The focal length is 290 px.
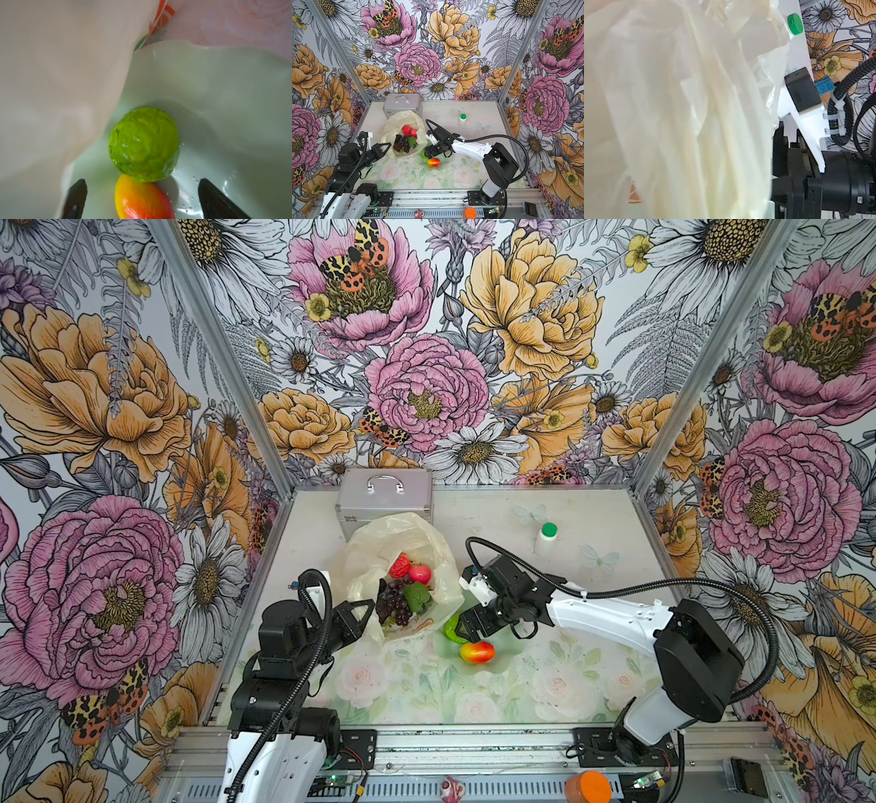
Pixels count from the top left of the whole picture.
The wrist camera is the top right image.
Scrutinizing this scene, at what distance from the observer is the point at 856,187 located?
303 mm

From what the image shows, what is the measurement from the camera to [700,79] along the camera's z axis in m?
0.075

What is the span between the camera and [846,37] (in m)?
0.911

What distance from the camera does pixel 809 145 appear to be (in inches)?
11.43

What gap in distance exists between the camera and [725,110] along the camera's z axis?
0.248 feet

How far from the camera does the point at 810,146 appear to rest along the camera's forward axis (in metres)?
0.290

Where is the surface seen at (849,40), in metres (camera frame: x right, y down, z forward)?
(0.374, -0.208, 0.903)

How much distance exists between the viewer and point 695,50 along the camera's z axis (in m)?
0.077

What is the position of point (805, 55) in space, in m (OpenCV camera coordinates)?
(0.226, -0.157, 0.871)

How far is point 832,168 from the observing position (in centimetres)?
30.9

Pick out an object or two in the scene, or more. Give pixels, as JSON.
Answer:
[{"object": "bag", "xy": [585, 75]}]
